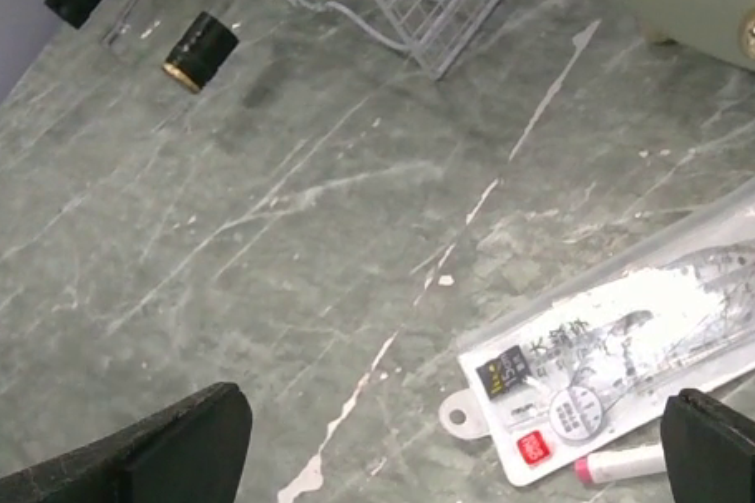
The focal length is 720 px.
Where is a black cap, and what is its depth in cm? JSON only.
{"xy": [208, 42], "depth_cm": 46.1}
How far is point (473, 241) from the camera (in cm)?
38.9
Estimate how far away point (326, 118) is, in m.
0.470
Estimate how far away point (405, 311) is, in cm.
38.9
